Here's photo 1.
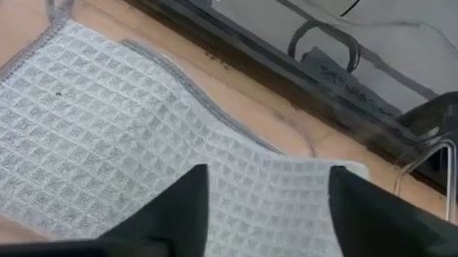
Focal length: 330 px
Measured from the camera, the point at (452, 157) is 230 millimetres away.
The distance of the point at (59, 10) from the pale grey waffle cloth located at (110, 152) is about 98 millimetres.
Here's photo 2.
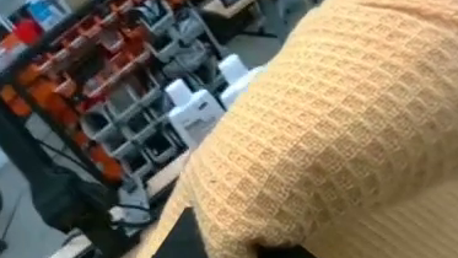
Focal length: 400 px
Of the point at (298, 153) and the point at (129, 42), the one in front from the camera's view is the point at (298, 153).
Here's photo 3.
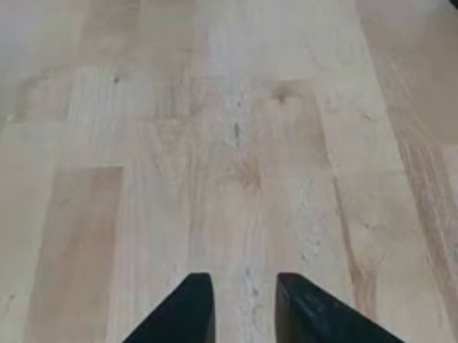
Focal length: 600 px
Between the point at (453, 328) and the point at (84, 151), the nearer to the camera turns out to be the point at (453, 328).
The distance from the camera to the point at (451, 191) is 388 millimetres.
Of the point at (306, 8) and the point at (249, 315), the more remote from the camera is the point at (306, 8).
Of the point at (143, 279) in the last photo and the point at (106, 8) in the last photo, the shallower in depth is the point at (143, 279) in the last photo.
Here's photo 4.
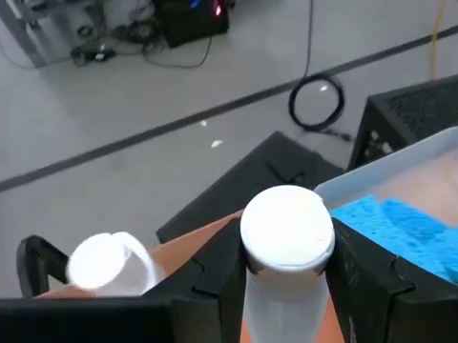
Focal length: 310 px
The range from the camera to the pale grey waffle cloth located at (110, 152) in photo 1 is 186 millimetres.
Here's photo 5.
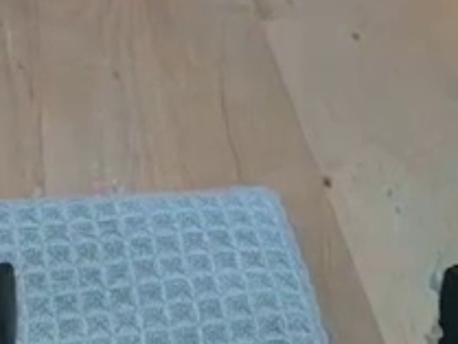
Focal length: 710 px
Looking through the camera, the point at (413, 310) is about 215 millimetres away.
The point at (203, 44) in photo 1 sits 230 millimetres from the camera.
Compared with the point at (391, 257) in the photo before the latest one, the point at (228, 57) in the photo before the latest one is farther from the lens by 2000 millimetres.
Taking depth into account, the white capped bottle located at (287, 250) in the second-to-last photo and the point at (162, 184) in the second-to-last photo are 1428 millimetres apart.
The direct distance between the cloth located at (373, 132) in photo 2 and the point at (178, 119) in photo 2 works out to 479 millimetres.
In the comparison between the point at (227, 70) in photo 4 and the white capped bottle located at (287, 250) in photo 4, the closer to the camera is the white capped bottle located at (287, 250) in photo 4.
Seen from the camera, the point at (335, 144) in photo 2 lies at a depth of 81 millimetres.
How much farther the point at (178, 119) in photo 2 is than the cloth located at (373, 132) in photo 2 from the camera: 468 millimetres.
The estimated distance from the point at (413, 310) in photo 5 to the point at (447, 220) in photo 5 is 39 millimetres.
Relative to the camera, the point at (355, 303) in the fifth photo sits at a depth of 215 millimetres.
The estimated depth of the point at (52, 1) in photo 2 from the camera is 2038 millimetres.
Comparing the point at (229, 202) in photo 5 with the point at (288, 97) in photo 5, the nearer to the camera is the point at (229, 202) in photo 5.
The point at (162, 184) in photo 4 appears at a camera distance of 1475 millimetres.
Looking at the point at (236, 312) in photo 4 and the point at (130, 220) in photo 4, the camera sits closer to the point at (236, 312) in photo 4.
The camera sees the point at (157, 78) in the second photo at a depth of 2260 millimetres.
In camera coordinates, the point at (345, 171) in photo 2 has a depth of 81 millimetres.
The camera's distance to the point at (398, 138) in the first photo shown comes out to 237 millimetres.
